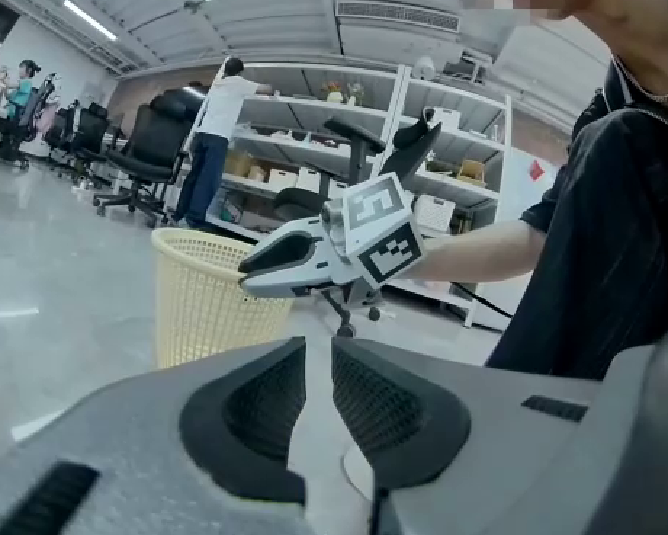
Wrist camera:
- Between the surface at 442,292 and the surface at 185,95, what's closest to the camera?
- the surface at 442,292
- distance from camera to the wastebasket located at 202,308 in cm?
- Its depth is about 24.3 centimetres.
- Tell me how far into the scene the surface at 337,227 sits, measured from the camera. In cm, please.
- Roughly 21.6 centimetres from the viewpoint.
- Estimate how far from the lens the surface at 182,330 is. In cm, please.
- Maybe 25.0 centimetres.
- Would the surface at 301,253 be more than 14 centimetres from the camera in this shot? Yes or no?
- yes
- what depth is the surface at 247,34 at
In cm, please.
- It's 199.3 centimetres away.
